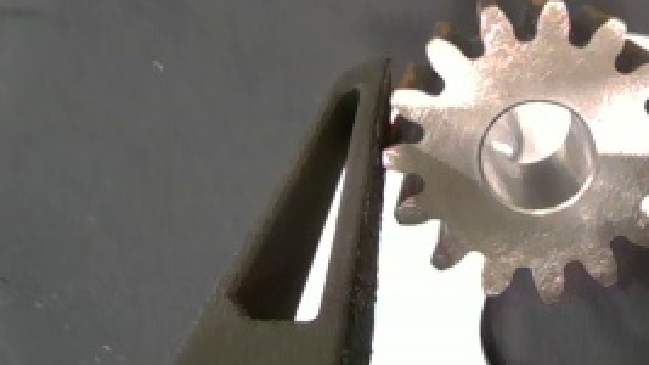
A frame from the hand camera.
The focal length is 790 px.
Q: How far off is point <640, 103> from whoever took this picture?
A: 10.0 centimetres
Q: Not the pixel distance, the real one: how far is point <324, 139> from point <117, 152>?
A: 10.9 centimetres
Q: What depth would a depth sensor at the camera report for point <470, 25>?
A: 18.2 centimetres
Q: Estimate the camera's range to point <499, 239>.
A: 11.0 centimetres
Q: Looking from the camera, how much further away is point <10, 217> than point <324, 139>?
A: 10.5 centimetres
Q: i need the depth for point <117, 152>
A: 19.9 centimetres
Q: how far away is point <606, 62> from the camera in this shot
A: 9.9 centimetres
